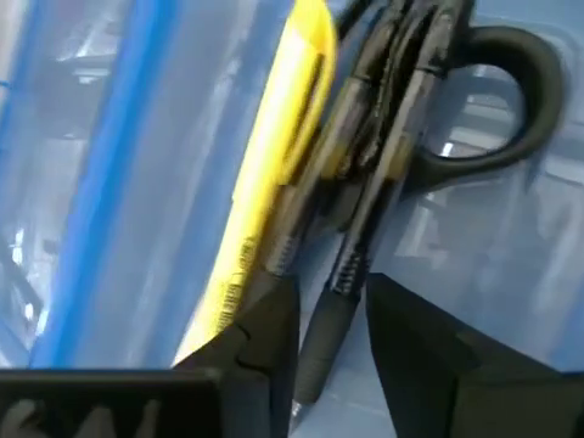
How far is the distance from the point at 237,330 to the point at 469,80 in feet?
0.306

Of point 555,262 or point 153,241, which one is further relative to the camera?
point 153,241

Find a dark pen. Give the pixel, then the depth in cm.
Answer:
(359, 231), 10.6 cm

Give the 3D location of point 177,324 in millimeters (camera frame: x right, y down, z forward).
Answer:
(-45, 41, 154)

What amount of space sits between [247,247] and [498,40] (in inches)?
3.45

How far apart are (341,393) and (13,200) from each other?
0.632 feet

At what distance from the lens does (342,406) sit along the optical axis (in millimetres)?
124

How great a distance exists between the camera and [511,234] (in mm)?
104

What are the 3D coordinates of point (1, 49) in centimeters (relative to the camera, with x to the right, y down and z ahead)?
(-14.9, -8.7, 20.1)

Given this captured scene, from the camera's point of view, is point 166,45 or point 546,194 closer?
point 546,194

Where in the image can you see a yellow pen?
[274,183]

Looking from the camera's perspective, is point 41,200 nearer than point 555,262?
No

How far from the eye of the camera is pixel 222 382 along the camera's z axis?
3.6cm

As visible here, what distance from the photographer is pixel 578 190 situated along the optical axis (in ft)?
0.321

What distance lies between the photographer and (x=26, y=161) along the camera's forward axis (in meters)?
0.203

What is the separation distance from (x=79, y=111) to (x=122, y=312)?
0.320 feet

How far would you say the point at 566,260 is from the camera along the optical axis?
3.88 inches

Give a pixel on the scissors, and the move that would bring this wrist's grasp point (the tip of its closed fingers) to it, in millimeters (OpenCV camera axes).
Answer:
(499, 102), offset (46, -51, -1)

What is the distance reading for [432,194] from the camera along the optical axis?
11.4cm

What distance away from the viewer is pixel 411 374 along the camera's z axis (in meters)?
0.072
